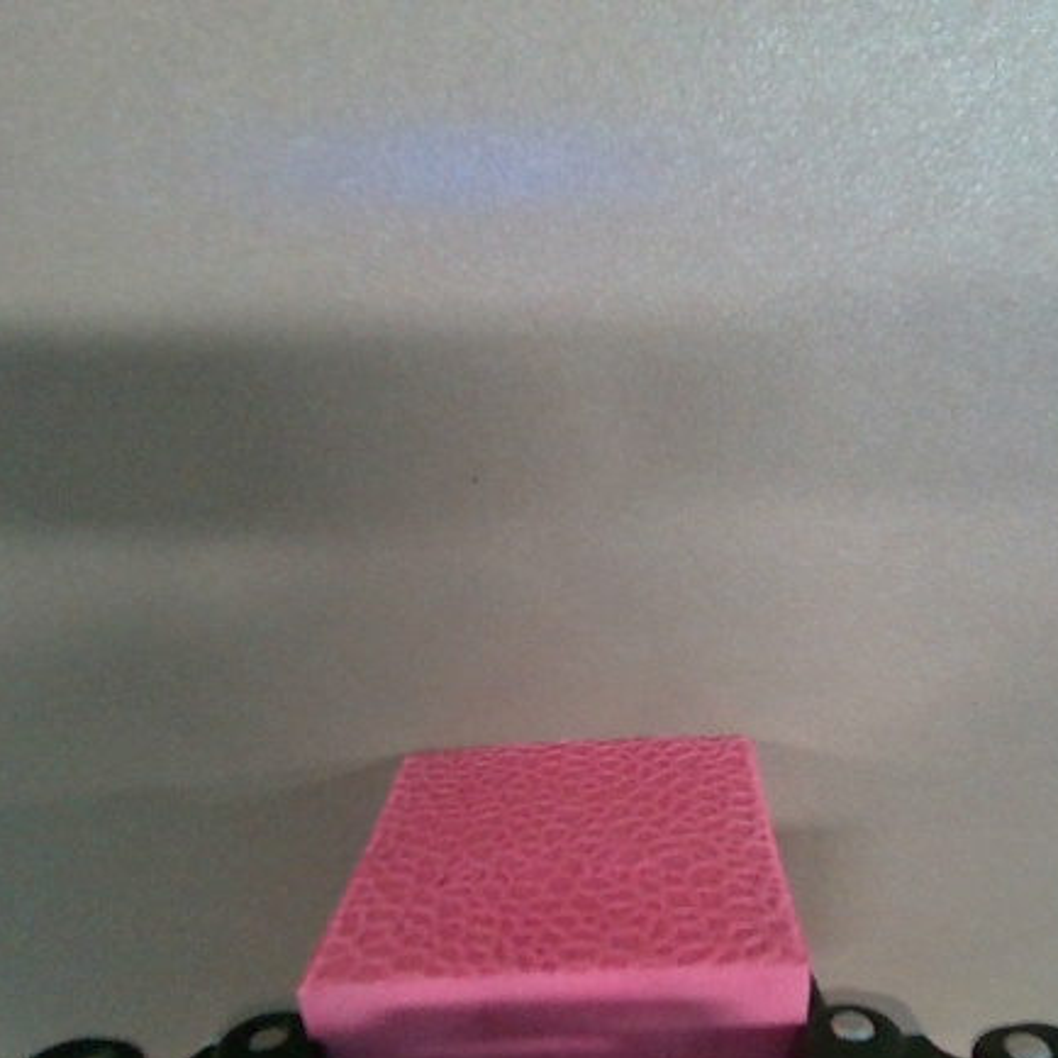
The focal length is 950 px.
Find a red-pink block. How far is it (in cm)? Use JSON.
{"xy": [559, 981], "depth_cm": 11.0}
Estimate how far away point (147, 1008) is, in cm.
18.0
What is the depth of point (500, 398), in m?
0.14
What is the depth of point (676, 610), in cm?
15.5
